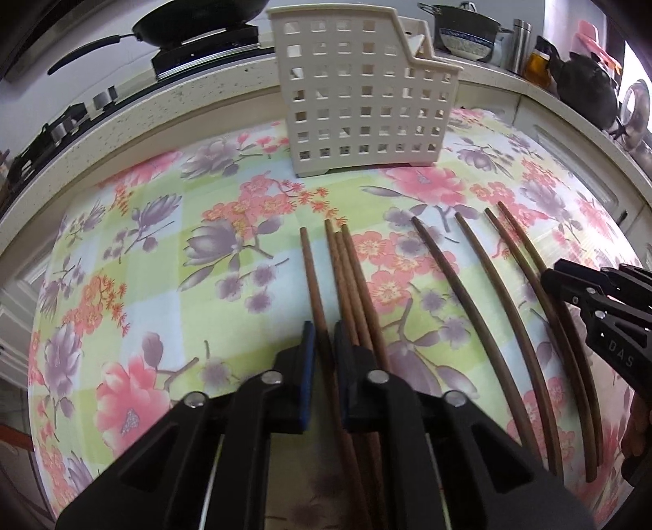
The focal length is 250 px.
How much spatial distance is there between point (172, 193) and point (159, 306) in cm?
13.4

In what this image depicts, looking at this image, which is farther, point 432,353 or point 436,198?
point 436,198

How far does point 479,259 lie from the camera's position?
15.5cm

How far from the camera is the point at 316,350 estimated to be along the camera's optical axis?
125 millimetres

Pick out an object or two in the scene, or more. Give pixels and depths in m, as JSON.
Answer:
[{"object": "flowery cloth", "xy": [135, 253], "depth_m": 0.174}, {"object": "cream holder", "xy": [359, 98], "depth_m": 0.156}]

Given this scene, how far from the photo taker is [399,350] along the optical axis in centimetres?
12.4

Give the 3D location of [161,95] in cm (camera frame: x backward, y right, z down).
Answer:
(-18.3, -17.9, -19.0)

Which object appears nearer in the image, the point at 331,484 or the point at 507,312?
the point at 331,484

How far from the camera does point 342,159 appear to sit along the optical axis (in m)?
0.202

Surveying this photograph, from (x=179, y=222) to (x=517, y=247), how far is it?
0.287 m

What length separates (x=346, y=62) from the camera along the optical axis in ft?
0.427

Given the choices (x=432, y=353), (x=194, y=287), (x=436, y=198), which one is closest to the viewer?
(x=432, y=353)

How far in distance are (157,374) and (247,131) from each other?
29.2cm

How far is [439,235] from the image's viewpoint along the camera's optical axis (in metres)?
0.169

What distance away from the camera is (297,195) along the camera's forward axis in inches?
7.81

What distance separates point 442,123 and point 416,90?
0.146 ft

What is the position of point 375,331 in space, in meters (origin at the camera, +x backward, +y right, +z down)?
(-0.130, 0.027, 0.033)

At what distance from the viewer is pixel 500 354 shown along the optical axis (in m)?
0.114
